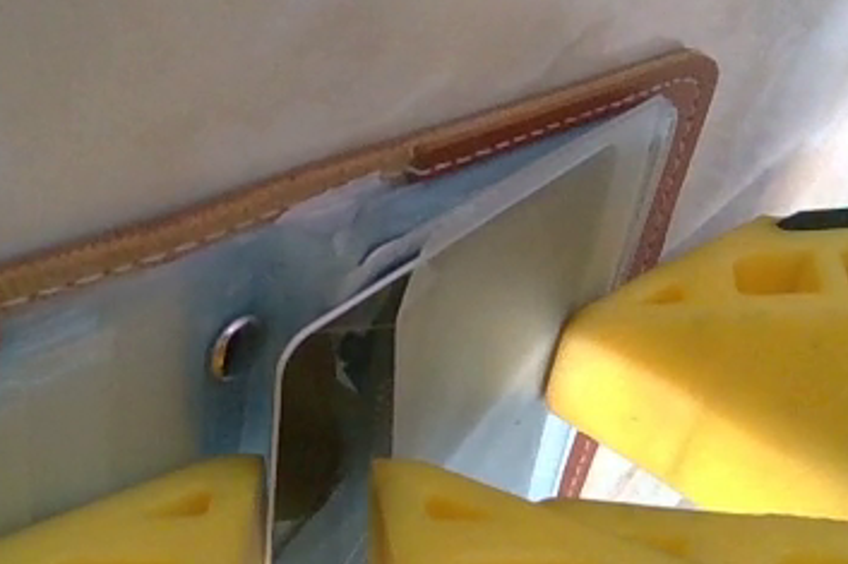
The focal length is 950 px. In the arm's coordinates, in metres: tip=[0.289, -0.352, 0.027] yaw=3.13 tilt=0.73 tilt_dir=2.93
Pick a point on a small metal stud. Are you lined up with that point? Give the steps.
Small metal stud: pixel (231, 346)
Where the gripper would land, going straight down: (299, 477)
Error right in the image ≈ -0.003 m
Error up in the image ≈ 0.016 m
Image right, in the arm's axes = (cos(yaw), sin(yaw)) = (cos(3.13), sin(3.13)) = (-1.000, 0.012)
Image up, in the arm's axes = (-sin(yaw), cos(yaw)) = (-0.012, -1.000)
Move = error right × image right + error up × image up = -0.003 × (-1.000, 0.012) + 0.016 × (-0.012, -1.000) = (0.003, -0.016) m
Goal = tip + move = (0.289, -0.352) + (0.003, -0.016) = (0.292, -0.368) m
Length of the move = √(0.003² + (-0.016)²) = 0.016 m
Lined up (within 0.02 m)? 0.016 < 0.02, so yes
